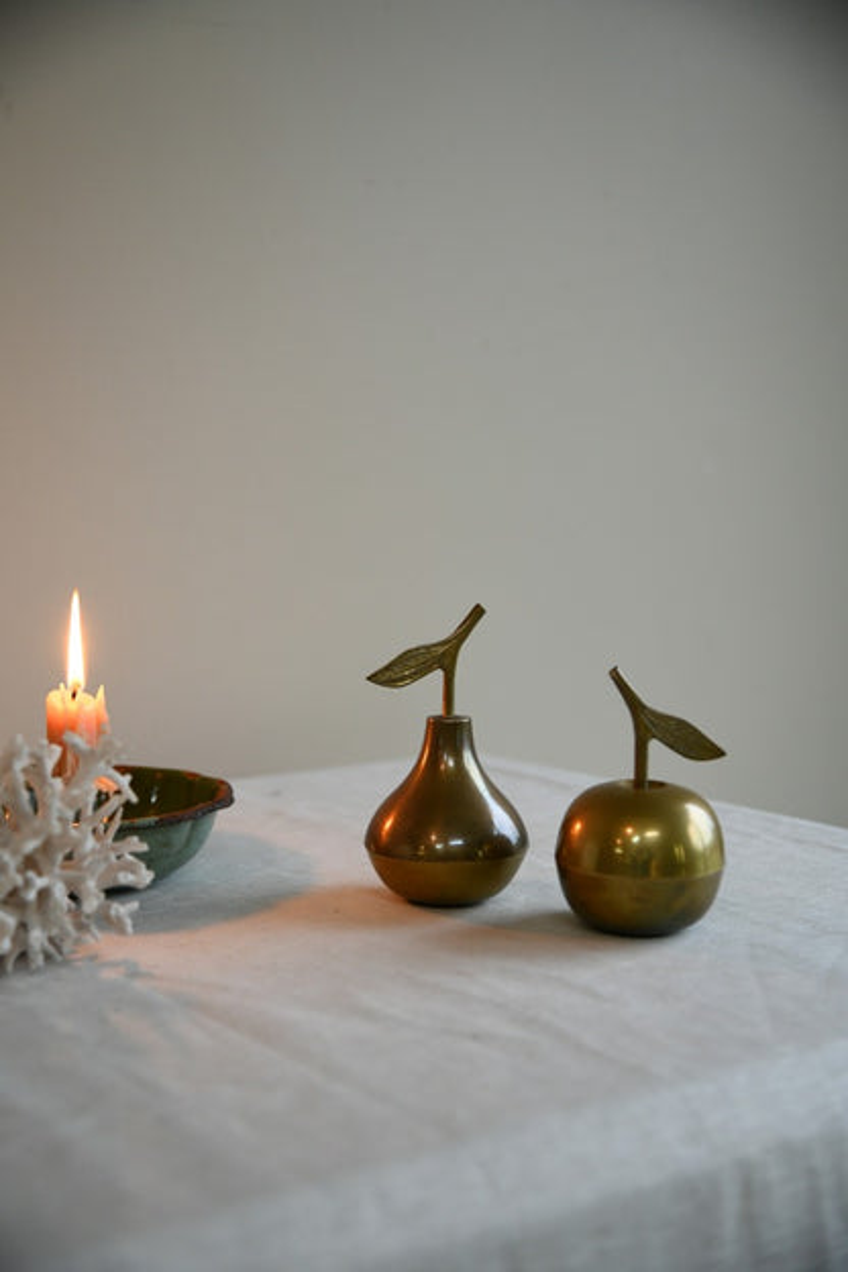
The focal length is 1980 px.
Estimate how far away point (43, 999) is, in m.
0.860
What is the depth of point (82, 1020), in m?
0.839
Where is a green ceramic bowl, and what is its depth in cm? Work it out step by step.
Pixel: (172, 814)
Edge pixels: (141, 859), (198, 773)
Size in the image = √((198 - 141)² + (859 - 773)²) = 103 px
Actual size ≈ 5.2 cm
Distance = focal length × actual size / size in the image = 1980 × 5.2 / 103 = 100.0 cm
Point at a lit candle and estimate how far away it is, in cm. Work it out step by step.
Pixel: (74, 700)
Edge pixels: (68, 775), (78, 594)
Size in the image = √((78 - 68)² + (775 - 594)²) = 181 px
Actual size ≈ 9.0 cm
Distance = focal length × actual size / size in the image = 1980 × 9.0 / 181 = 98.5 cm
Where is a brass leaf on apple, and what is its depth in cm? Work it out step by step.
Pixel: (663, 732)
Edge pixels: (610, 675), (716, 759)
Size in the image = √((716 - 610)² + (759 - 675)²) = 135 px
Actual size ≈ 6.5 cm
Distance = focal length × actual size / size in the image = 1980 × 6.5 / 135 = 95.3 cm
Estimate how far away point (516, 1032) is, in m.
0.825
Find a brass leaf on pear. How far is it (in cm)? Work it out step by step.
Pixel: (429, 661)
Edge pixels: (374, 683), (484, 612)
Size in the image = √((484 - 374)² + (683 - 612)²) = 131 px
Actual size ≈ 6.6 cm
Distance = focal length × actual size / size in the image = 1980 × 6.6 / 131 = 99.8 cm
